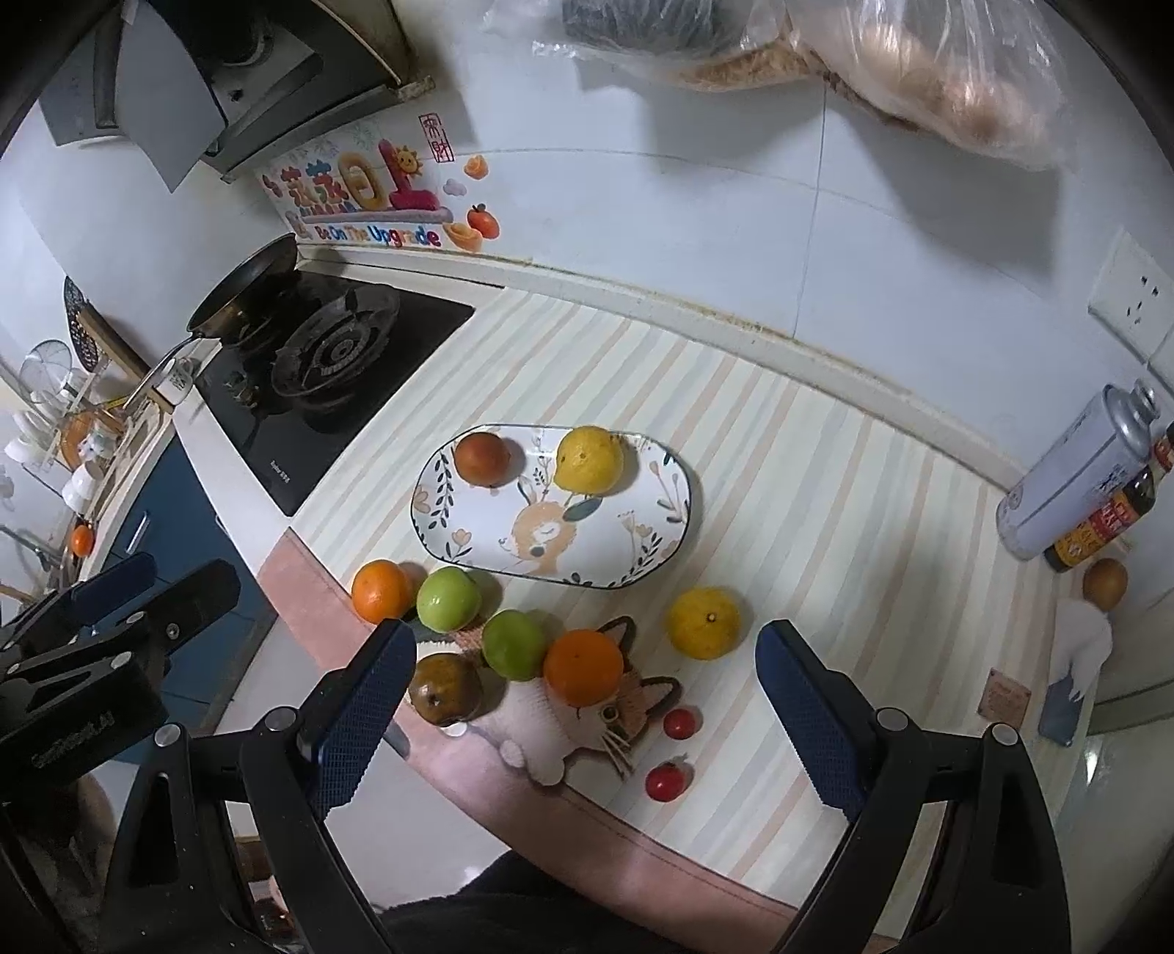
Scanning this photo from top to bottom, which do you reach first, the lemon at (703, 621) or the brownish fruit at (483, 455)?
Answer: the brownish fruit
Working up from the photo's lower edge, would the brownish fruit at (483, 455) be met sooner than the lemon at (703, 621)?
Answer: no
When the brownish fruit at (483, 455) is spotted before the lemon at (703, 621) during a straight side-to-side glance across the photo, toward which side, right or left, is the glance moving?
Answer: right
